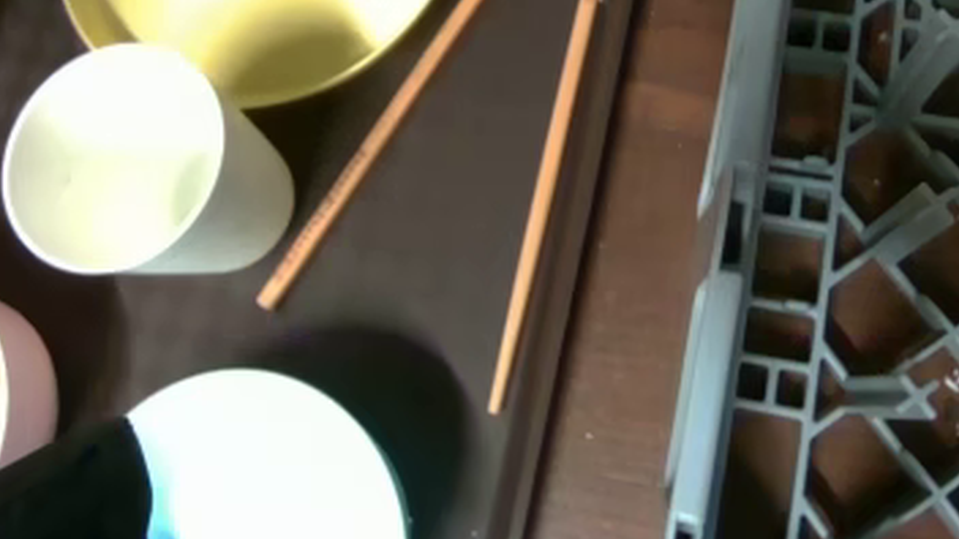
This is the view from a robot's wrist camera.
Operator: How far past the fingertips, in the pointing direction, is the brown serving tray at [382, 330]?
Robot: 8.4 inches.
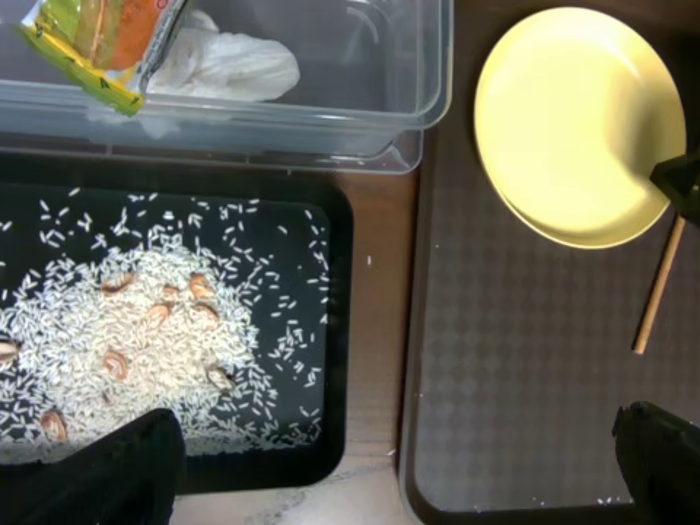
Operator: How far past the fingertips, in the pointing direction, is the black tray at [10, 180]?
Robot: 8.1 inches.
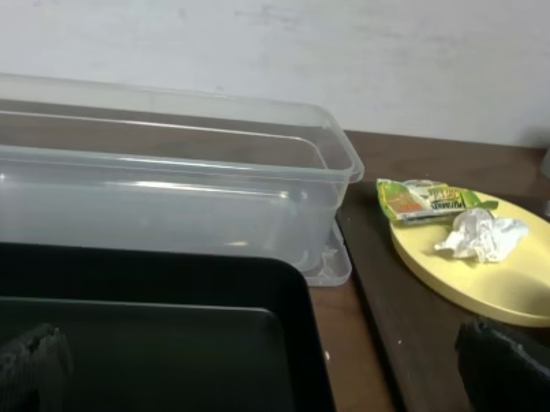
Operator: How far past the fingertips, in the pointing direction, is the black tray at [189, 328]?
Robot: 6.2 inches.
